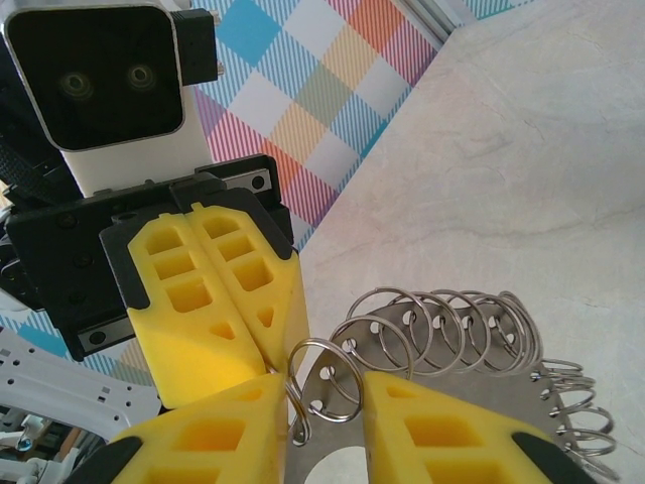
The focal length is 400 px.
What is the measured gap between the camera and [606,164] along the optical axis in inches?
13.23

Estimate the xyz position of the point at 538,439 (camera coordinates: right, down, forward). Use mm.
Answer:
(35, 31, 61)

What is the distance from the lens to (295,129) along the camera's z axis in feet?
2.48

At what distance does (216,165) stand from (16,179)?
0.365ft

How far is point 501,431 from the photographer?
0.208ft

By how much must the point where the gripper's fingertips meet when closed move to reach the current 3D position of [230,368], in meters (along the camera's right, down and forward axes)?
(-0.023, -0.004, 0.005)

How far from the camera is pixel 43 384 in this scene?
40.4cm

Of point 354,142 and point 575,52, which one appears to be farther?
point 354,142

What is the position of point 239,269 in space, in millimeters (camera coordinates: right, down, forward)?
(-23, 8, 117)

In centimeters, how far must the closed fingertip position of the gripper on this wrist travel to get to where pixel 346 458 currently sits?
35.2

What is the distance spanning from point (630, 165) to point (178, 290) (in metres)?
0.37

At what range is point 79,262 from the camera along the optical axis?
13.9 centimetres

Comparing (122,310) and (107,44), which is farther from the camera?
(122,310)

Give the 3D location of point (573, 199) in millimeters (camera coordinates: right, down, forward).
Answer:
(224, -39, 344)

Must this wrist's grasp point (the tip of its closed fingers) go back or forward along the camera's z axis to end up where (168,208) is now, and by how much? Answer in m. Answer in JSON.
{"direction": "forward", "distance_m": 0.046}

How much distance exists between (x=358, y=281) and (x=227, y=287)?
1.460 feet

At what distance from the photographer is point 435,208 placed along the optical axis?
493mm

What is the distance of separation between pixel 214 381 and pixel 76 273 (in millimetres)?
75

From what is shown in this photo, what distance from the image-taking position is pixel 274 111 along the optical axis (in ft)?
2.40

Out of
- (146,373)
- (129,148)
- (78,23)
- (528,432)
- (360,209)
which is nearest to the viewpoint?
(528,432)

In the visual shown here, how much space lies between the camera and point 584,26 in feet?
1.48

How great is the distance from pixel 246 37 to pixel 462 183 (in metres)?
0.46

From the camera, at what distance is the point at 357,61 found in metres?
0.76

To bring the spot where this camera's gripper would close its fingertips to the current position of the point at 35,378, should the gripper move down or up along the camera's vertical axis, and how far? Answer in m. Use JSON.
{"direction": "down", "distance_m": 0.104}

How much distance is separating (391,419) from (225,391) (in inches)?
1.32

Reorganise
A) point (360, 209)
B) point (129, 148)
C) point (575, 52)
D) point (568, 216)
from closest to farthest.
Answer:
point (129, 148) → point (568, 216) → point (575, 52) → point (360, 209)

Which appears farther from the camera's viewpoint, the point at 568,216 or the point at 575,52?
the point at 575,52
